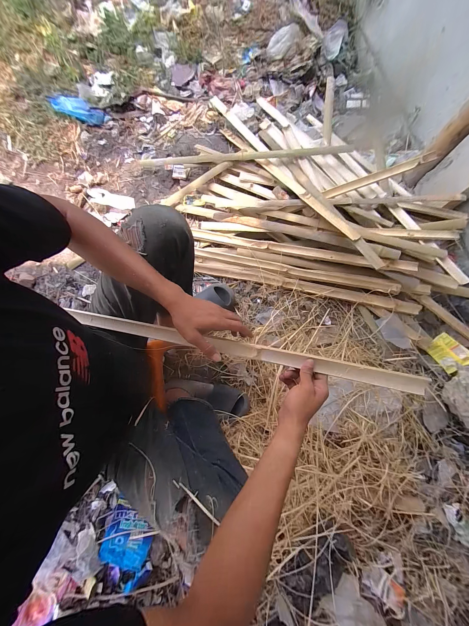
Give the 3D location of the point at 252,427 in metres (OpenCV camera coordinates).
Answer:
(0.058, 0.375, 0.693)

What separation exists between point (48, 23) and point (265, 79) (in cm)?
110.3

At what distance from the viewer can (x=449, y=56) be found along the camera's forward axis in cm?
82.7

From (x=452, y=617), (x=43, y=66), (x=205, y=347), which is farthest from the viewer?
(x=43, y=66)

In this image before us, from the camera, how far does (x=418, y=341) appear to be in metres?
0.791

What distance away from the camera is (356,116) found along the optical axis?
1.096m

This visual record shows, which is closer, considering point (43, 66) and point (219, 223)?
point (219, 223)

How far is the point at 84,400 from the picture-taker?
473 millimetres

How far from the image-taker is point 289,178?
869 millimetres

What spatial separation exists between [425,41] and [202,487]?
5.862ft

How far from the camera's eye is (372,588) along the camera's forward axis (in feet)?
2.028

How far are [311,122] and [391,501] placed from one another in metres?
1.586

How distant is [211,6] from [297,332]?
1713 millimetres

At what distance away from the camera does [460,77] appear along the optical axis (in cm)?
81.6

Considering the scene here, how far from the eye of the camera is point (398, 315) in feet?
2.638

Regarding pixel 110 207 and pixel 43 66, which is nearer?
pixel 110 207

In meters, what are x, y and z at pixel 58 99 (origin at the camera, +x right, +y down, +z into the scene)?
(-0.811, -0.988, 0.977)

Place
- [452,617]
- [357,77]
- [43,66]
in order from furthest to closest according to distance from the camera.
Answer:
[357,77]
[43,66]
[452,617]

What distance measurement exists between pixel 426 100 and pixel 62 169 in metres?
1.632

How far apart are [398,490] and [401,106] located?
1558 mm

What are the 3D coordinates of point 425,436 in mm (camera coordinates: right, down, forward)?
(633, 410, 701)

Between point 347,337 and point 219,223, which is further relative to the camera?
point 219,223

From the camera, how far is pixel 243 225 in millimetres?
860
